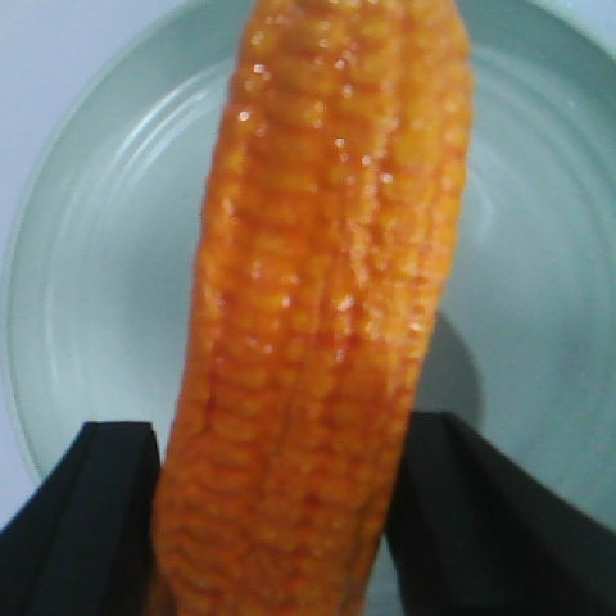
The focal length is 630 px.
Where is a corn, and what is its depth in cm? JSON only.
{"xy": [339, 172], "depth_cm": 8.8}
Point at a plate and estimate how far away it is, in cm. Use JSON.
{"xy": [549, 353], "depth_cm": 17.2}
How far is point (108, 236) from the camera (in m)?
0.213
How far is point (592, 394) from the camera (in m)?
0.166
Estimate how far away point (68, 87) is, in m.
0.235
